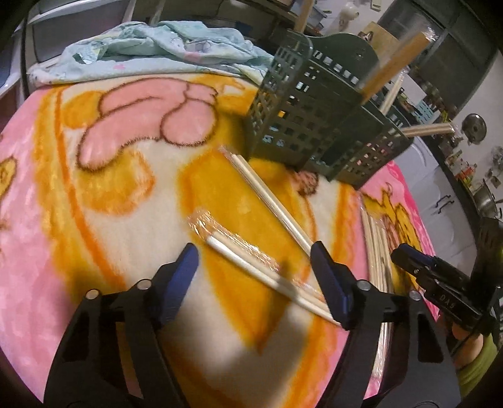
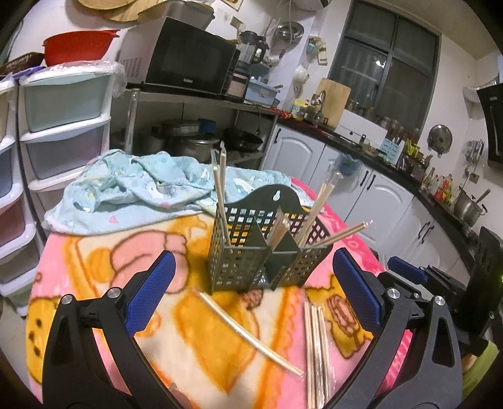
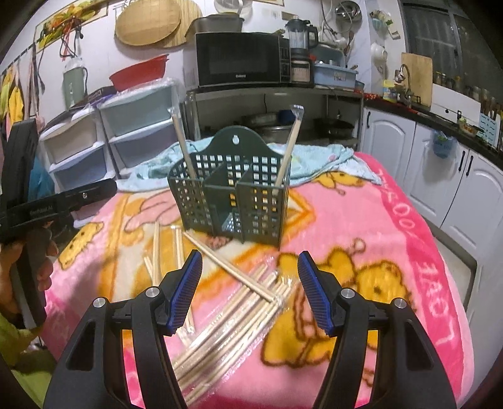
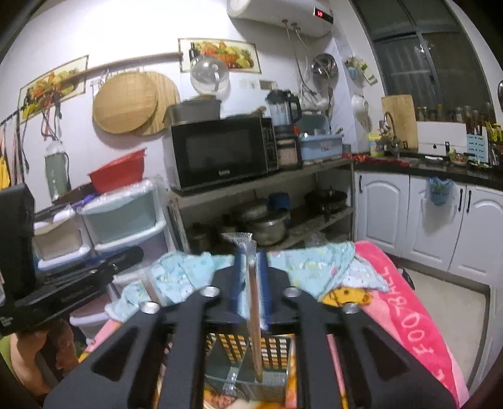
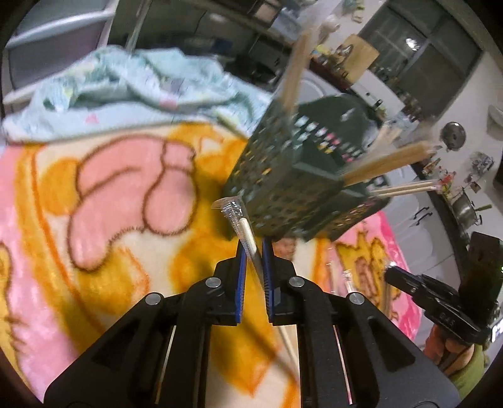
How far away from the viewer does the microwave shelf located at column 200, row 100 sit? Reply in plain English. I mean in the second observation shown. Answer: Maybe 70.1 centimetres.
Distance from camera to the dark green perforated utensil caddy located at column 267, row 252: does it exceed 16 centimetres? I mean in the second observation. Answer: Yes.
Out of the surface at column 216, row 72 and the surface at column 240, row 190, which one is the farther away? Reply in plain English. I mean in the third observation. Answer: The more distant is the surface at column 216, row 72.
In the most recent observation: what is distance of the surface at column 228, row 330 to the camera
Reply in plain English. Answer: Maybe 13.4 centimetres.
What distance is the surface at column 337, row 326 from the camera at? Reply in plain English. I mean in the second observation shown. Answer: I'd say 26.4 centimetres.
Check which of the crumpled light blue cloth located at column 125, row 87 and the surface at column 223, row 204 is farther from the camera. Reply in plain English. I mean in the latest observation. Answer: The crumpled light blue cloth located at column 125, row 87 is deeper.
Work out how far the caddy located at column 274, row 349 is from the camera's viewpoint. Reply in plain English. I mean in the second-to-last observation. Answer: Somewhere near 21.7 centimetres.
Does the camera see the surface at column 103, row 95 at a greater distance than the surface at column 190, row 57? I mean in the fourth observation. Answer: No.
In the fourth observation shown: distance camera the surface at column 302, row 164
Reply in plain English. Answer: Depth: 97.1 centimetres.
